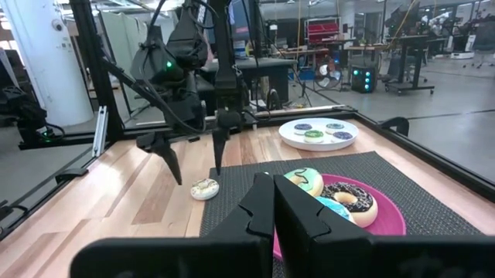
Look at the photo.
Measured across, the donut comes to 5.0 cm.
